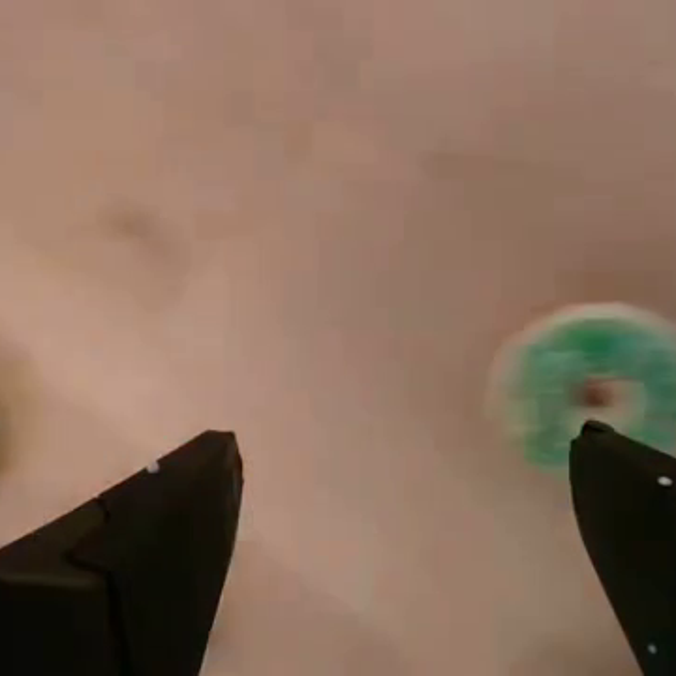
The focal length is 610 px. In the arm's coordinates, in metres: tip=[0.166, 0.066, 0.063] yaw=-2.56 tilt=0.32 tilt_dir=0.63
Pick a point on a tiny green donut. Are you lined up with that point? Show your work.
Tiny green donut: pixel (605, 384)
Spot straight below the gripper: (462, 324)
Offset right in the image ≈ 0.039 m
Offset up in the image ≈ -0.012 m
Image right, in the arm's axes = (cos(yaw), sin(yaw)) = (cos(-2.56), sin(-2.56)) = (-0.836, -0.549)
Image up, in the arm's axes = (-sin(yaw), cos(yaw)) = (0.549, -0.836)
Move = offset right × image right + offset up × image up = 0.039 × (-0.836, -0.549) + (-0.012) × (0.549, -0.836) = (-0.039, -0.011) m
Target = tip + move = (0.166, 0.066) + (-0.039, -0.011) = (0.127, 0.055) m
Length of the move = √((-0.039)² + (-0.011)²) = 0.041 m
Lined up (within 0.02 m)? 0.041 ≥ 0.02, so no
